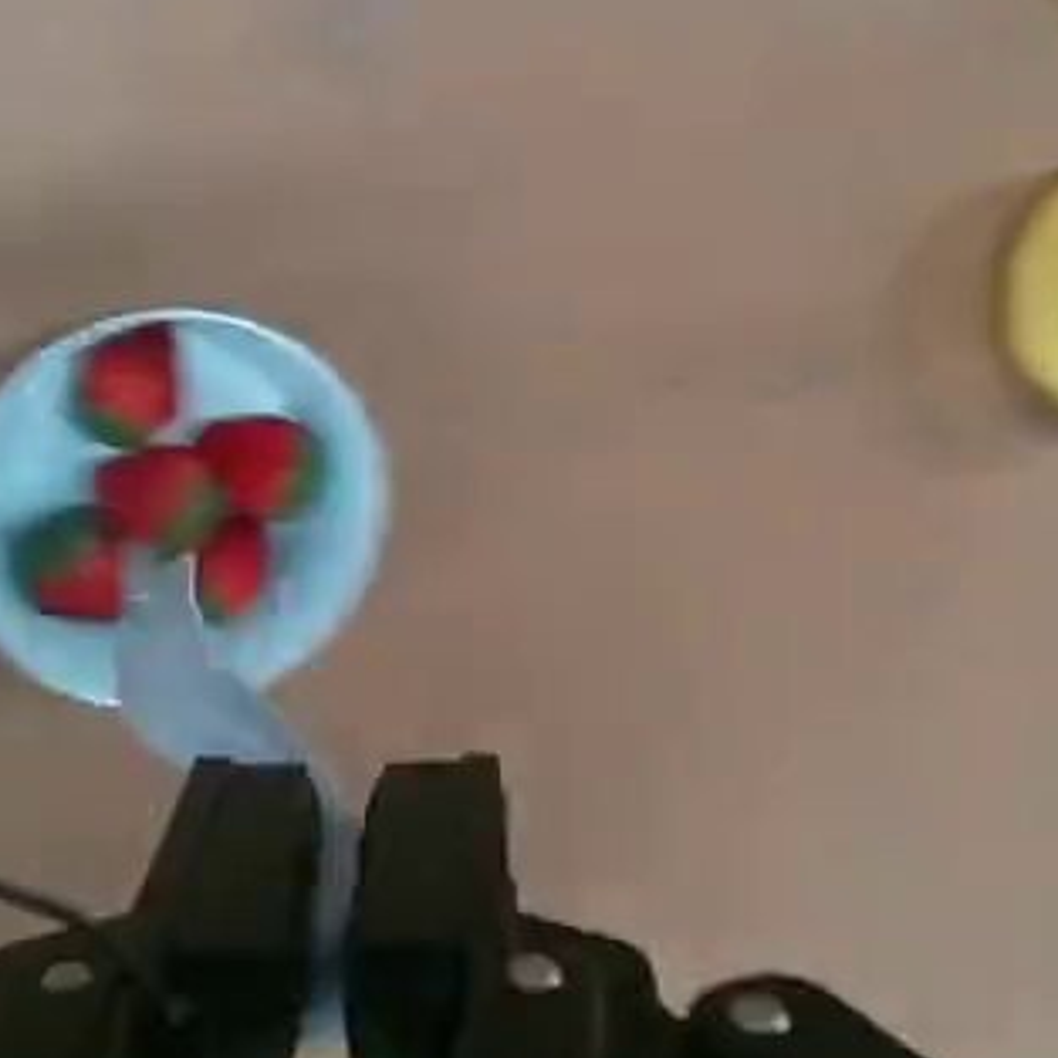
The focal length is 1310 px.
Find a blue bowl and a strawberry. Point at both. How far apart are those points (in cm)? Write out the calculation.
Blue bowl: at (25, 464), depth ≈ 38.1 cm
Strawberry: at (265, 458), depth ≈ 38.6 cm
Gap across the image ≈ 6.9 cm
Depth gap = 38.6 − 38.1 = 0.5 cm
Total distance = √(gap across the image² + depth gap²) = √(6.9² + 0.5²) = 6.9 cm
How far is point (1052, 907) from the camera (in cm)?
61.5
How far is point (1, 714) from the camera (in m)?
0.41
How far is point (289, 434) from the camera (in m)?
0.39
